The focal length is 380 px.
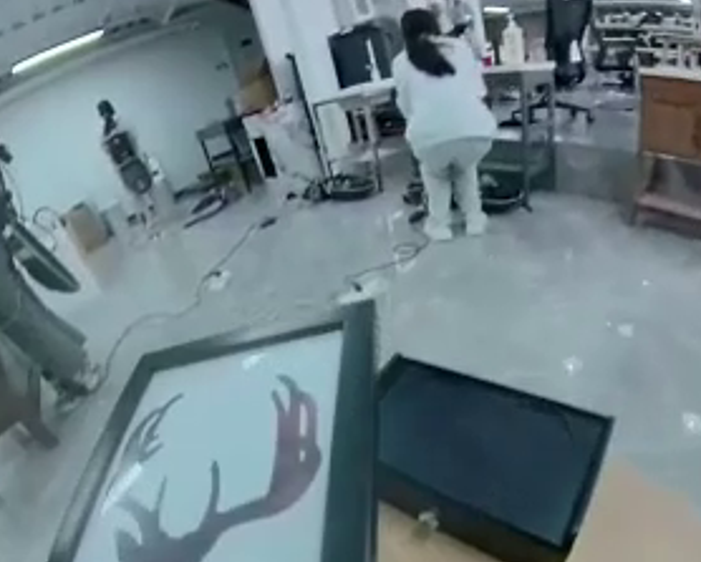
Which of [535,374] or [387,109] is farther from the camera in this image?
[387,109]

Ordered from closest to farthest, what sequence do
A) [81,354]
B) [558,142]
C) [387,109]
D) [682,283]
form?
[682,283]
[81,354]
[558,142]
[387,109]

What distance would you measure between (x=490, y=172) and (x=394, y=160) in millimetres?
1248

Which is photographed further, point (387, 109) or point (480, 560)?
point (387, 109)

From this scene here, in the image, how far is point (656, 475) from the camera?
68.8 cm

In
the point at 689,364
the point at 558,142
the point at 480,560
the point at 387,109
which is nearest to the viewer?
the point at 480,560

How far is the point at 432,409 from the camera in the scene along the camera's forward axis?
0.37 m

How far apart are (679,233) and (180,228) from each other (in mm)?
4276

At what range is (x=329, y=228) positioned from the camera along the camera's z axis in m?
2.64

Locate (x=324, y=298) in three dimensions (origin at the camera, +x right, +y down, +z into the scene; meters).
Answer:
(-0.121, 0.079, 1.772)

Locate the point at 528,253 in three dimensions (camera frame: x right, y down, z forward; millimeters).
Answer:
(829, -157, 1746)

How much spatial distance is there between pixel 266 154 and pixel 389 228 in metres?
2.17

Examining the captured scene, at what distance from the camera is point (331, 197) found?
10.718ft

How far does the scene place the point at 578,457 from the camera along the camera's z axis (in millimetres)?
275

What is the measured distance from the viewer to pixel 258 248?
2660 millimetres

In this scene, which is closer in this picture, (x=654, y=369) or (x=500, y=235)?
(x=654, y=369)

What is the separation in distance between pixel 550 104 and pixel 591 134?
0.51 metres

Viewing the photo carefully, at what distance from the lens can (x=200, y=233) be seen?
3589 mm

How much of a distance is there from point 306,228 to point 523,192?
56.52 inches

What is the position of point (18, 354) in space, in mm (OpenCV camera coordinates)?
(-1666, 260, 1538)

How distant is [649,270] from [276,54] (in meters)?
4.18

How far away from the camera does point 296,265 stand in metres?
2.20

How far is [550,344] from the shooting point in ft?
3.83
